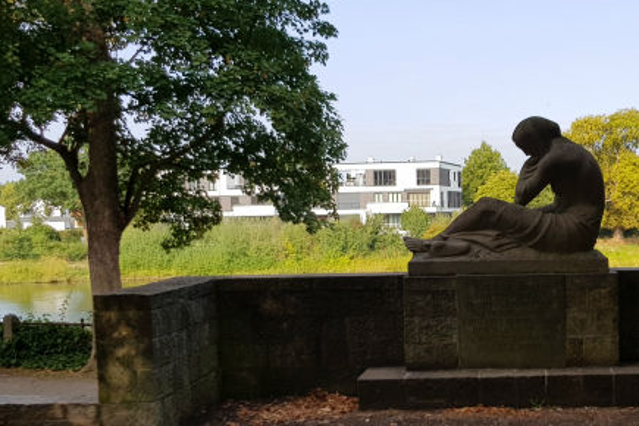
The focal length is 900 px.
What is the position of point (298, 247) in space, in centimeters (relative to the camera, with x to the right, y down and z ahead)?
(-59, 111, 2824)

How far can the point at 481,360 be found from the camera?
7414 millimetres

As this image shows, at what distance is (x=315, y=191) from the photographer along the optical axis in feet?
51.6

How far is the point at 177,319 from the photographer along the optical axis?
23.4ft

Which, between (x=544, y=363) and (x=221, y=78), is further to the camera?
(x=221, y=78)

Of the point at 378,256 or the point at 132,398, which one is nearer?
the point at 132,398

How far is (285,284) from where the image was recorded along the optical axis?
803cm

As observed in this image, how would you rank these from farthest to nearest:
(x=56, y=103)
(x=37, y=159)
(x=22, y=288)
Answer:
1. (x=22, y=288)
2. (x=37, y=159)
3. (x=56, y=103)

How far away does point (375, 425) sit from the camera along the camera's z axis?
661 cm

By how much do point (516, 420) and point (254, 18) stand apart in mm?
9278

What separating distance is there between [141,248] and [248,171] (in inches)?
676

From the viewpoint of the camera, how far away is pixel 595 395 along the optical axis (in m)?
6.90

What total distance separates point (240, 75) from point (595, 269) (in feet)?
25.3

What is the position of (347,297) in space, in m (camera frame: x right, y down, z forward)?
(0.25, 0.75, 7.91)

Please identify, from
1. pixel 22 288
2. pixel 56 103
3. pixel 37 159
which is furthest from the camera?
pixel 22 288

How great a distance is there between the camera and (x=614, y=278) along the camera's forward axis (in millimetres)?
7267

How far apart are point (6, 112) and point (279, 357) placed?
750 cm

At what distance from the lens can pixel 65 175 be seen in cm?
3818

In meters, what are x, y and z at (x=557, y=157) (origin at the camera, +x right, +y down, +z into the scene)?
(2.02, -0.47, 7.53)

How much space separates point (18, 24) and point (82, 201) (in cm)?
318

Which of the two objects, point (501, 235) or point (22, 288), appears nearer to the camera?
point (501, 235)

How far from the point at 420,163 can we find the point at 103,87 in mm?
55122

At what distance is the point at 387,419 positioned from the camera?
681 cm
